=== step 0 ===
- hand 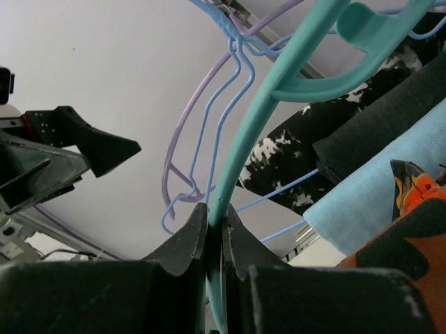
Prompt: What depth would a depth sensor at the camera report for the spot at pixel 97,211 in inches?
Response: Approximately 27.8 inches.

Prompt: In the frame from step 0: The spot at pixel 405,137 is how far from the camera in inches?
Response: 8.3 inches or so.

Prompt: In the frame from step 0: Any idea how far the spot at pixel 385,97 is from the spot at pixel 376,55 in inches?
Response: Best guess: 8.0 inches.

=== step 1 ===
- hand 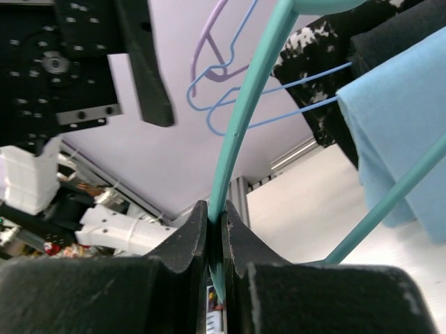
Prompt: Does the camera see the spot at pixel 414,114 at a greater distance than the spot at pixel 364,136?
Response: no

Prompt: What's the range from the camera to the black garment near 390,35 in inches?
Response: The depth is 11.1 inches.

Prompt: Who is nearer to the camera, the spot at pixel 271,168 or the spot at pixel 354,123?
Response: The spot at pixel 354,123 is closest.

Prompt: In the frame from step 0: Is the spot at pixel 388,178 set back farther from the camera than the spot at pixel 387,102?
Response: no

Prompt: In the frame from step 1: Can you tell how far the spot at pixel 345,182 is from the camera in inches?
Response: The spot at pixel 345,182 sits about 21.7 inches away.

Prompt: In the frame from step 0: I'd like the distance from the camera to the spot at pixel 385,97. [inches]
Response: Roughly 9.8 inches.

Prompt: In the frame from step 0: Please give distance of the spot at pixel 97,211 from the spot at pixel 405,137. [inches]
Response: About 27.4 inches apart.

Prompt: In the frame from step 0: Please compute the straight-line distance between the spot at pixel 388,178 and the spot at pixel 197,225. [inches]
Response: Looks like 6.9 inches.

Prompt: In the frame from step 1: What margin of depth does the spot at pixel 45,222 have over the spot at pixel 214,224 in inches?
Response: It's 11.6 inches deeper.

